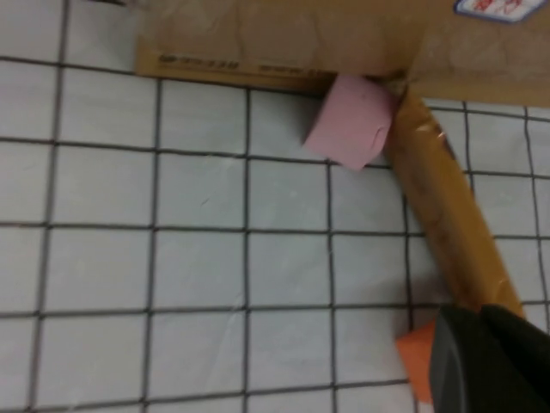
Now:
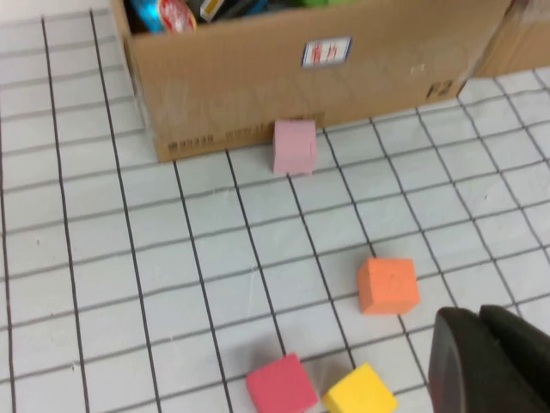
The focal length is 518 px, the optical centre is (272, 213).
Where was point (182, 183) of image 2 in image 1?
[163, 125]
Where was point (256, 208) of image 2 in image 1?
[267, 203]
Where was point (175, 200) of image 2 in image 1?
[143, 152]
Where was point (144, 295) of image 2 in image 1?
[48, 315]
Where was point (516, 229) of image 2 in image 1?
out of view
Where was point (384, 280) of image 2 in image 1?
hidden
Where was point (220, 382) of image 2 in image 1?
out of view
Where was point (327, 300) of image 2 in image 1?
[329, 387]
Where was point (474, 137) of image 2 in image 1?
out of view
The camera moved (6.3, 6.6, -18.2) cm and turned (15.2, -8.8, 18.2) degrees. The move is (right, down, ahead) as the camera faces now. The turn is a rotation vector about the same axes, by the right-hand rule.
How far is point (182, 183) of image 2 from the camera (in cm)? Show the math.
Same point in image 1: (163, 125)
Lens distortion: small
Without the rotation = (163, 125) rotated by (-15.2, 8.8, -18.2) degrees = (244, 287)
Disparity in y = 287 − 183 = 104 px
Pixels from centre = 287 − 213 = 74 px
Depth = (focal length × move down − pixels from centre × move ahead) ÷ disparity = (518 × 6.6 − 74 × (-18.2)) ÷ 104 = (3418.8 − (-1346.8)) ÷ 104 = 4765.6 ÷ 104 = 45.8 cm
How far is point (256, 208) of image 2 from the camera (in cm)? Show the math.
Same point in image 1: (267, 203)
Lens distortion: small
Without the rotation = (267, 203) rotated by (-15.2, 8.8, -18.2) degrees = (367, 331)
Disparity in y = 331 − 208 = 123 px
Pixels from centre = 331 − 213 = 118 px
Depth = (focal length × move down − pixels from centre × move ahead) ÷ disparity = (518 × 6.6 − 118 × (-18.2)) ÷ 123 = (3418.8 − (-2147.6)) ÷ 123 = 5566.4 ÷ 123 = 45.3 cm
